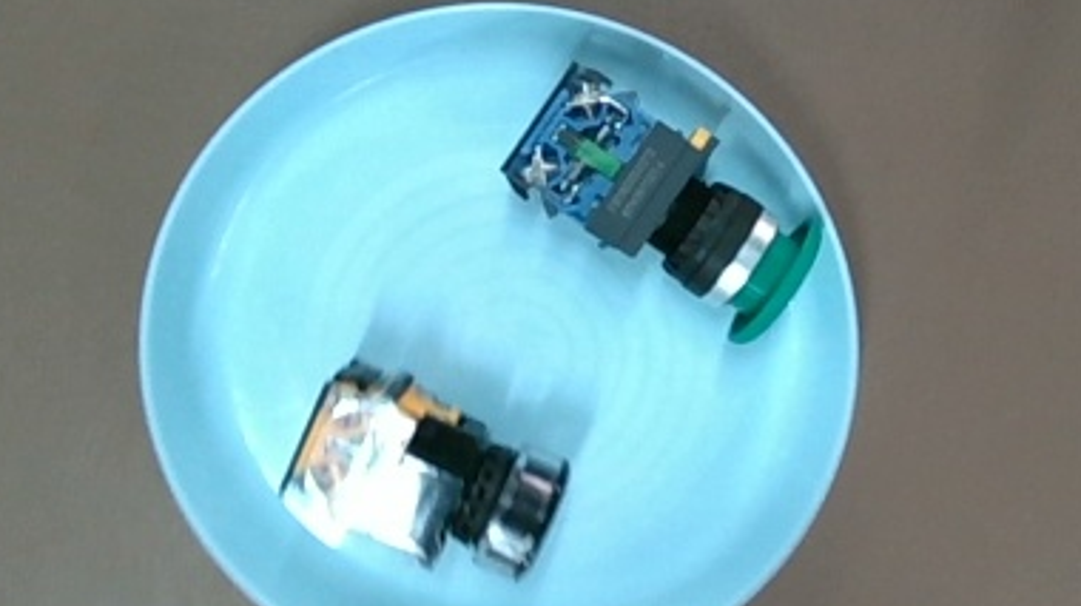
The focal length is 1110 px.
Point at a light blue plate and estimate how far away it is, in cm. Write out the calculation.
Location: (342, 226)
Endpoints: (140, 349), (857, 349)
Size in the image = 857 − 140 = 717 px
Physical size ≈ 18.4 cm
Depth = focal length × physical size ÷ size in the image = 1110 × 18.4 ÷ 717 = 28.5 cm
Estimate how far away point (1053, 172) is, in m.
0.312
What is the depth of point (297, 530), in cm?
30.3
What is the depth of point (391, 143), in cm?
28.7
